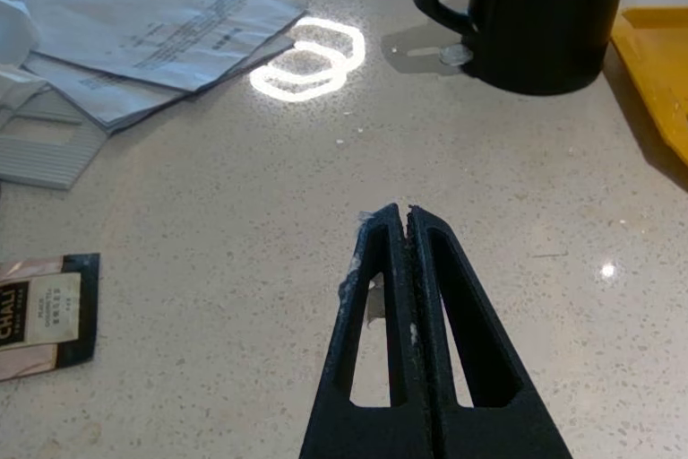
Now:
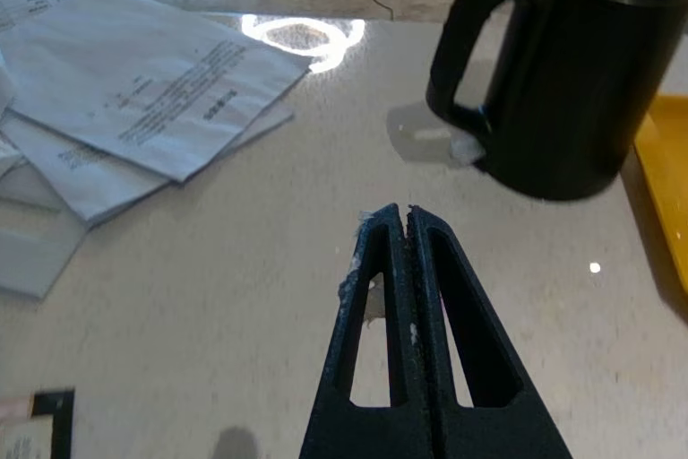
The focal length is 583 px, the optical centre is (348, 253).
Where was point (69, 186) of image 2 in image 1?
[90, 101]
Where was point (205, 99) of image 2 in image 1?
[212, 35]
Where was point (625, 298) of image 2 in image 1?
[613, 163]
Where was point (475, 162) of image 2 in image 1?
[464, 66]
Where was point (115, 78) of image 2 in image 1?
[129, 25]
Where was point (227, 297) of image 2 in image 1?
[239, 179]
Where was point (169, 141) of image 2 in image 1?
[181, 66]
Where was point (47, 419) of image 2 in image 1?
[75, 274]
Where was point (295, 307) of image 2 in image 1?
[301, 183]
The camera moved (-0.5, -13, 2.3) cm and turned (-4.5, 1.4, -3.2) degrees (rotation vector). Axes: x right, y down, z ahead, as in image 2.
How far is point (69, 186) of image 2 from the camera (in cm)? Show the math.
In image 1: (90, 101)
Lens distortion: small
Without the rotation = (90, 101) rotated by (4.5, -1.4, 3.2) degrees = (77, 34)
Shift in y = 34 - 186 = -152 px
Pixels from centre = 34 - 253 = -219 px
Depth = (focal length * move down - pixels from centre * move ahead) / shift = (583 * (-13) - (-219) * 2.3) / (-152) = (-7579 - (-503.7)) / (-152) = -7075.3 / (-152) = 46.5 cm
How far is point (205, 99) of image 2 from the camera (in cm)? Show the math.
In image 1: (212, 35)
Lens distortion: small
Without the rotation = (212, 35) rotated by (4.5, -1.4, 3.2) degrees = (206, -28)
Shift in y = -28 - 99 = -127 px
Pixels from centre = -28 - 253 = -281 px
Depth = (focal length * move down - pixels from centre * move ahead) / shift = (583 * (-13) - (-281) * 2.3) / (-127) = (-7579 - (-646.3)) / (-127) = -6932.7 / (-127) = 54.6 cm
